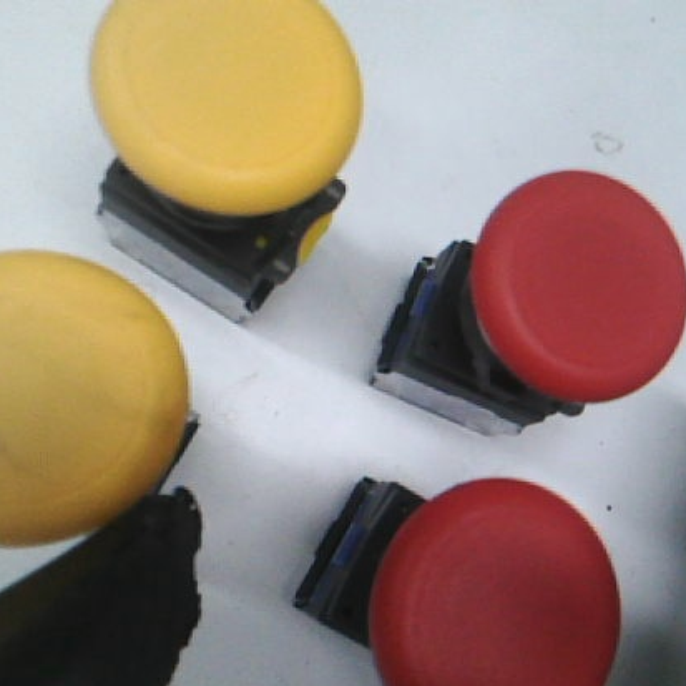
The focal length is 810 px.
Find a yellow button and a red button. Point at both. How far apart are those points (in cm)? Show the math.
Yellow button: at (58, 386), depth ≈ 10.4 cm
Red button: at (494, 597), depth ≈ 11.7 cm
Offset in the image plane ≈ 6.4 cm
Depth offset = 11.7 - 10.4 = 1.3 cm
Straight-line distance = √(offset in the image plane² + depth offset²) = √(6.4² + 1.3²) = 6.5 cm
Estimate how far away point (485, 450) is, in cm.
20.1
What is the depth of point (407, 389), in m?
0.182
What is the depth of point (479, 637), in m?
0.115
